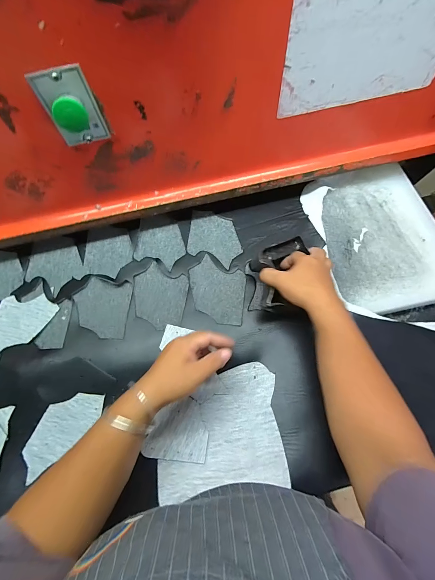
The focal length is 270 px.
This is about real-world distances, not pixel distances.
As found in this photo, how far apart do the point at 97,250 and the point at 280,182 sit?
37.9cm

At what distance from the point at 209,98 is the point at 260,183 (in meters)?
0.177

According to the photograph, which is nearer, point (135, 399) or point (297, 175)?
point (135, 399)

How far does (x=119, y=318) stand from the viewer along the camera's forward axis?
19.23 inches

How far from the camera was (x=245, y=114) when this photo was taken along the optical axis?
1.327ft

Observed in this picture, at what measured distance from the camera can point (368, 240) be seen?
526mm

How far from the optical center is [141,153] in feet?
1.388

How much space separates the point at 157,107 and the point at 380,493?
0.512 meters

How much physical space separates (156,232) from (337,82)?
383 millimetres

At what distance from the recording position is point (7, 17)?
25.8 centimetres

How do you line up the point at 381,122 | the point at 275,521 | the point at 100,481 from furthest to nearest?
the point at 381,122, the point at 100,481, the point at 275,521

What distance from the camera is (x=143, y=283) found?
0.514 m

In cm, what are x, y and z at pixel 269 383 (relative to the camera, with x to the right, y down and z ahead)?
(8.2, 14.8, 43.4)

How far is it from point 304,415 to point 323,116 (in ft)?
1.566

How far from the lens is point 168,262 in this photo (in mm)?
526

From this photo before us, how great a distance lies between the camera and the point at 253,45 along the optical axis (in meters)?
0.326

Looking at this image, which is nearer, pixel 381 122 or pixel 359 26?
pixel 359 26

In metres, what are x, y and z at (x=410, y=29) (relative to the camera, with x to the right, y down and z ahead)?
(0.247, -0.333, 0.351)

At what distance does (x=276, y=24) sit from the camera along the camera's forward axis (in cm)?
31.2

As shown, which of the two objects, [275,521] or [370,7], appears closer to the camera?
[275,521]

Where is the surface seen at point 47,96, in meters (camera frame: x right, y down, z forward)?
(-0.200, -0.227, 0.322)

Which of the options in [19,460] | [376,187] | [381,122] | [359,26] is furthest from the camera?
[376,187]

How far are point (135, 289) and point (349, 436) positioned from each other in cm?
39.8
